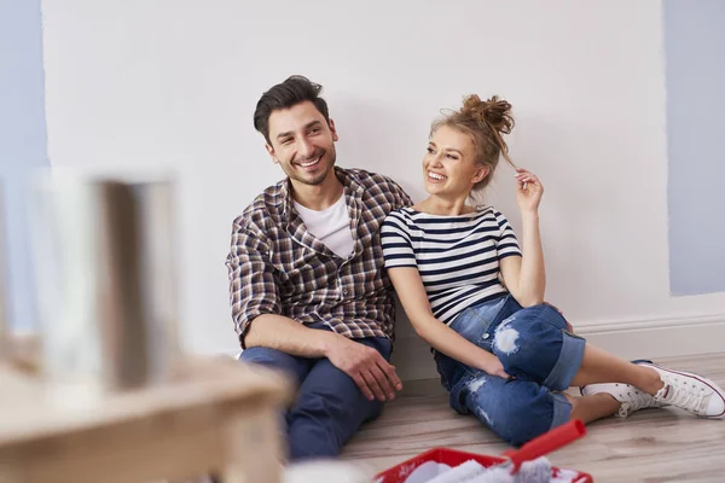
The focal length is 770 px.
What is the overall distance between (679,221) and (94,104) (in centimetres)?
147

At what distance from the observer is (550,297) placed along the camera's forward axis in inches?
76.5

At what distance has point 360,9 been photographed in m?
1.80

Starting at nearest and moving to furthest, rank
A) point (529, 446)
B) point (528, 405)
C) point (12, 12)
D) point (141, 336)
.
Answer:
point (141, 336) < point (529, 446) < point (528, 405) < point (12, 12)

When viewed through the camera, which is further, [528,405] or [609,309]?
[609,309]

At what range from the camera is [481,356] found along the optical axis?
1.48 meters

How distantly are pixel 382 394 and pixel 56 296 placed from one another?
3.43ft

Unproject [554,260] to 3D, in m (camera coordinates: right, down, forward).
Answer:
(0.48, 0.05, 1.94)

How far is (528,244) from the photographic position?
162 cm

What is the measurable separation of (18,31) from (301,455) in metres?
1.11

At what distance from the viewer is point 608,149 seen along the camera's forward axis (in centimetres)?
196

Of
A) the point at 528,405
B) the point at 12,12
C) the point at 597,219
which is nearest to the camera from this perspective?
the point at 528,405

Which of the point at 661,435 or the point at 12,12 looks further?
the point at 12,12

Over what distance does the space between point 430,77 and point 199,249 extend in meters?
0.68

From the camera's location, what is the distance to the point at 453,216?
1663mm

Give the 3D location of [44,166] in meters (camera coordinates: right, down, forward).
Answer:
(-0.69, -0.16, 1.68)

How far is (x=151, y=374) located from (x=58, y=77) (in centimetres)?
137

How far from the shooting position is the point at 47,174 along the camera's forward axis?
497mm

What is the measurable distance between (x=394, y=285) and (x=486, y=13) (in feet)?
2.39

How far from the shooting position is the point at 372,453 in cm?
138

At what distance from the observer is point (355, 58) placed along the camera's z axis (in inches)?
71.1

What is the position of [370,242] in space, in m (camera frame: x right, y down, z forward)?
(0.02, 0.00, 1.67)

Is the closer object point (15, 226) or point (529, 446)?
point (529, 446)
